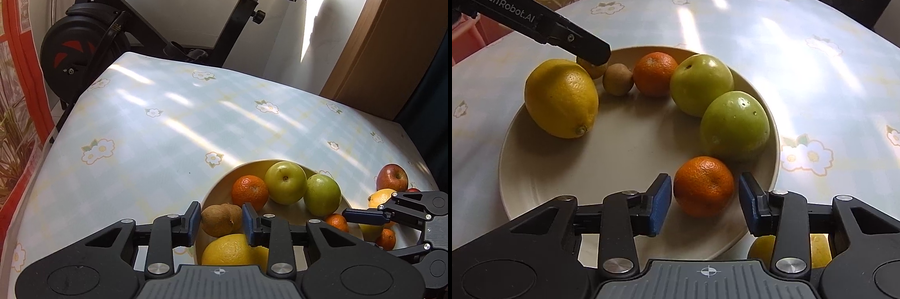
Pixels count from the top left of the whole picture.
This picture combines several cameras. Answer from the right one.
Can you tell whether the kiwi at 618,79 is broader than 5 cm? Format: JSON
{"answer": false}
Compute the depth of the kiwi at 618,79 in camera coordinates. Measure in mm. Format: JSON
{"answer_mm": 229}
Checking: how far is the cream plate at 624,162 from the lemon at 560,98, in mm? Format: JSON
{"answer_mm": 63}
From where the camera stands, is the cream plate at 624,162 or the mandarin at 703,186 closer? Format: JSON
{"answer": "mandarin"}
